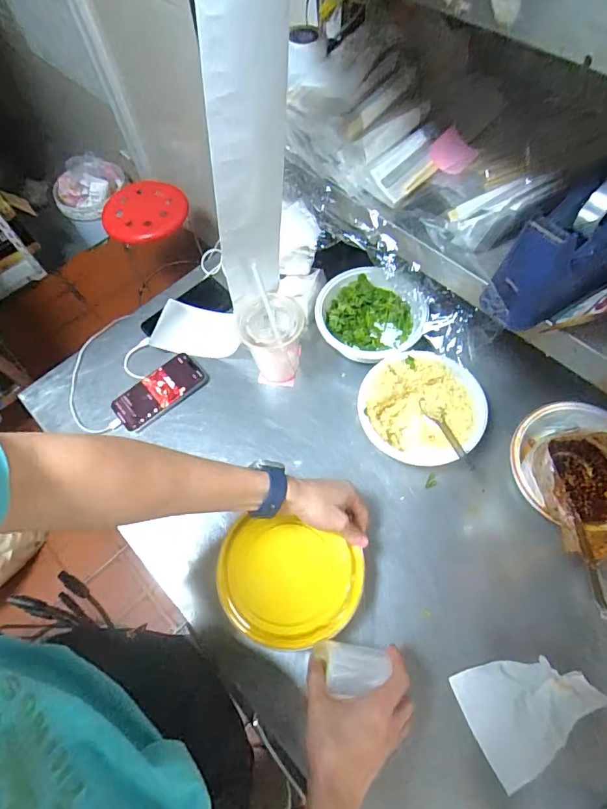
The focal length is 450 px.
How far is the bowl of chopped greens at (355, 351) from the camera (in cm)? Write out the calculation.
Edges: (314, 315), (428, 315)
Physical size across the view ~ 18.5 cm
Size in pixels = 428 - 314 = 114 px
Distance from the camera = focal length * physical size / size in pixels = 450 * 18.5 / 114 = 73.0 cm
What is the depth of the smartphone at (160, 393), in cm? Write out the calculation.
Edges: (118, 419), (199, 365)
Physical size across the view ~ 15.5 cm
Size in pixels = sqrt((199 - 118)**2 + (419 - 365)**2) = 97 px
Distance from the camera = focal length * physical size / size in pixels = 450 * 15.5 / 97 = 71.9 cm
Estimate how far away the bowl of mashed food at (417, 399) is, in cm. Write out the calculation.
Edges: (356, 408), (488, 409)
Physical size across the view ~ 18.9 cm
Size in pixels = sqrt((488 - 356)**2 + (409 - 408)**2) = 132 px
Distance from the camera = focal length * physical size / size in pixels = 450 * 18.9 / 132 = 64.4 cm
